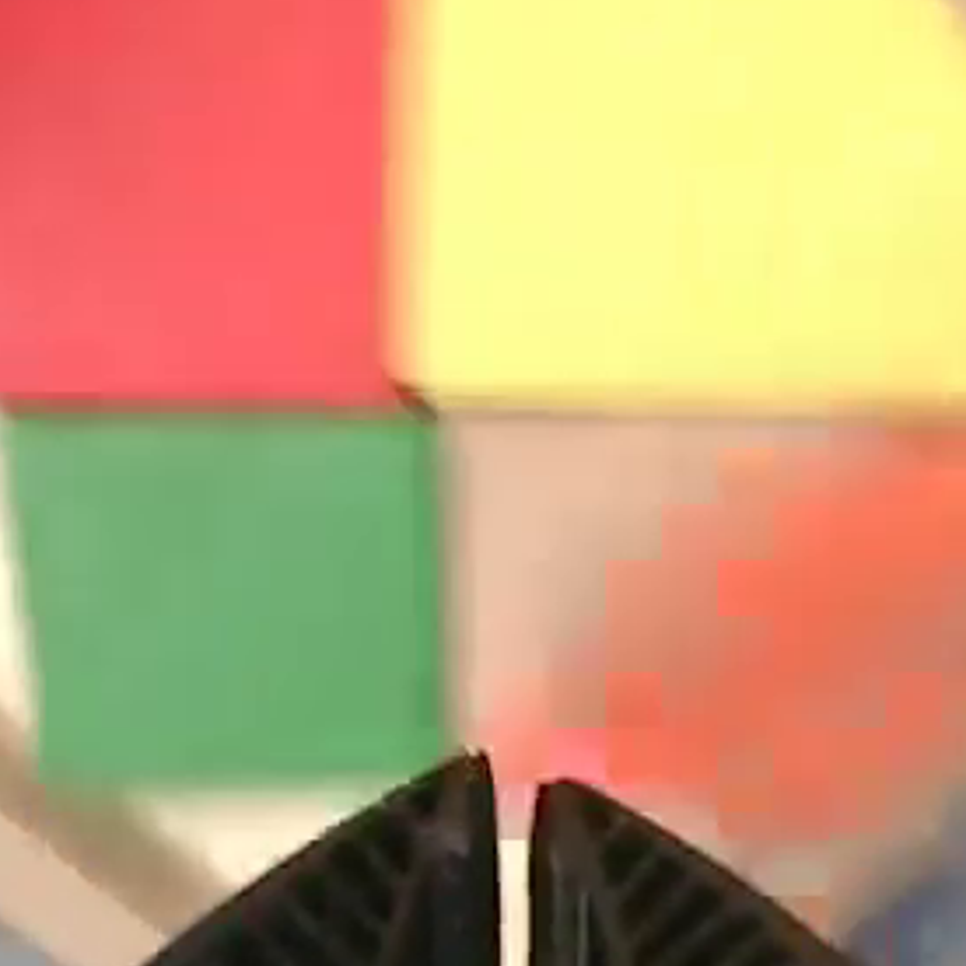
Input: What's the distance from my viewpoint to the green square at (229, 568) (millimeters)?
Output: Around 130 mm.
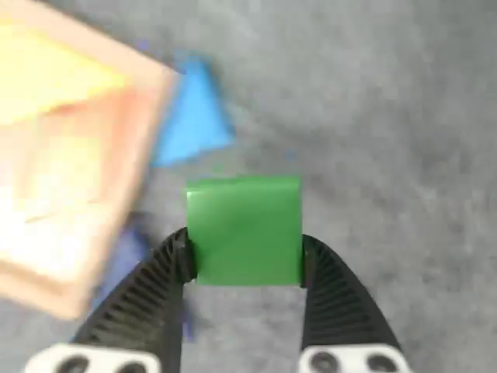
Input: What's the distance from my viewpoint to the small blue triangle at (196, 127) (millimeters)?
Output: Around 139 mm.
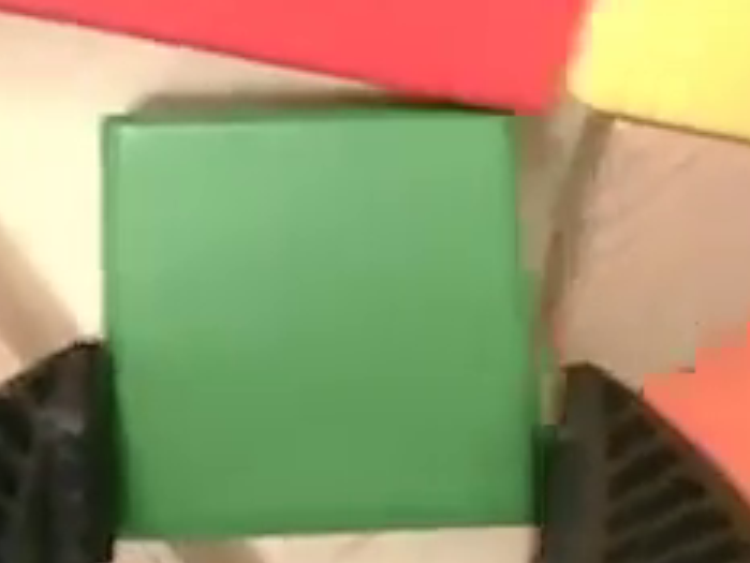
Input: What's the distance from my viewpoint to the green square at (313, 265) (millimeters)?
Output: Around 116 mm.
